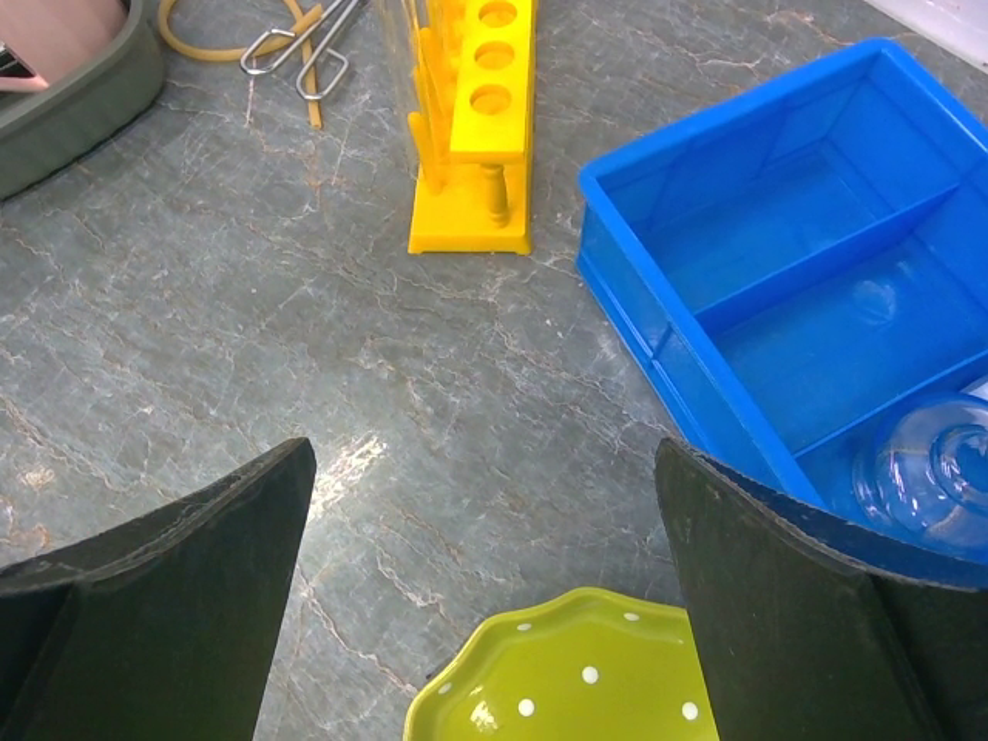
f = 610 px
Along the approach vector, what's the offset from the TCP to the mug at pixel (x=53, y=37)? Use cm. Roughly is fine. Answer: roughly 33 centimeters
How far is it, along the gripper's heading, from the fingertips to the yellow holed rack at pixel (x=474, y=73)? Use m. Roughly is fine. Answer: roughly 0.25 meters
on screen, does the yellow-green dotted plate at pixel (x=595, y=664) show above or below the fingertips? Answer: below
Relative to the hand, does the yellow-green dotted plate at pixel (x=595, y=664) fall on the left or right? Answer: right
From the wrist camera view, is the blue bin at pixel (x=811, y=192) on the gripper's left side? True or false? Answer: false
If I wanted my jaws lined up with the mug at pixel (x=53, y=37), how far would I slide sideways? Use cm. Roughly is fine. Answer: left 27 centimeters
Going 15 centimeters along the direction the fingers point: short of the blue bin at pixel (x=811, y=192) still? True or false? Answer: true
